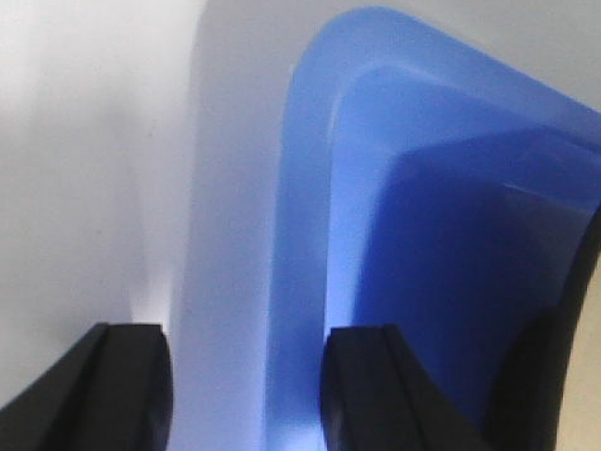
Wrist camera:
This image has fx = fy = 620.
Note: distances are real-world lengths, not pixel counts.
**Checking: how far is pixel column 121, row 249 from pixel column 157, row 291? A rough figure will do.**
roughly 13 millimetres

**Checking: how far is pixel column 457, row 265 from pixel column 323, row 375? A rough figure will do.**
roughly 94 millimetres

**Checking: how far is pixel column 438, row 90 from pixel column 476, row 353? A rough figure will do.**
roughly 85 millimetres

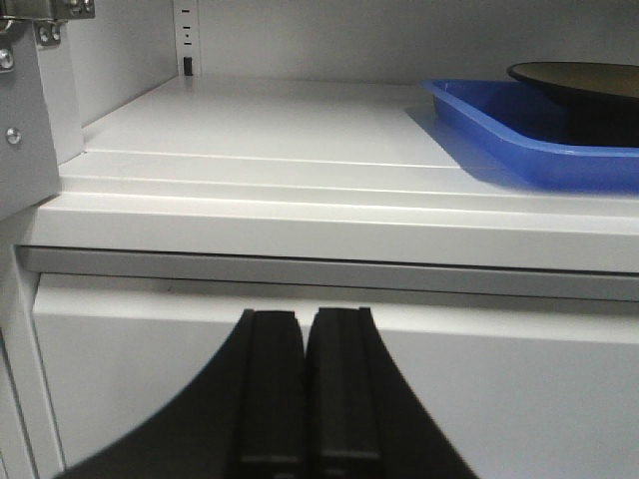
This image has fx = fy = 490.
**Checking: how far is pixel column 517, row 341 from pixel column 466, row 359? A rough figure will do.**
roughly 30 millimetres

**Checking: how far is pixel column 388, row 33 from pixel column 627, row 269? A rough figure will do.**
roughly 461 millimetres

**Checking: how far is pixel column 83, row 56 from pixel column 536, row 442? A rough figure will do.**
roughly 420 millimetres

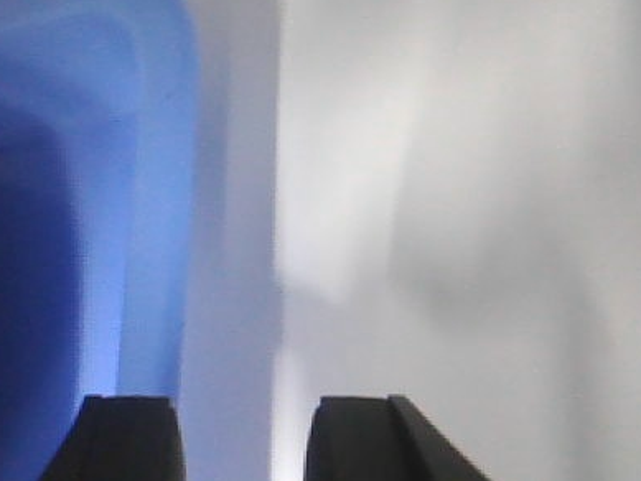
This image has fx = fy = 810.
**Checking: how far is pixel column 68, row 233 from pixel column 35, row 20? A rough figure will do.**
roughly 56 millimetres

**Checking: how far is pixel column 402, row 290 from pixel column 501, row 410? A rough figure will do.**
roughly 31 millimetres

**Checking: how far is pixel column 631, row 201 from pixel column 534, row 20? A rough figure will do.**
roughly 46 millimetres

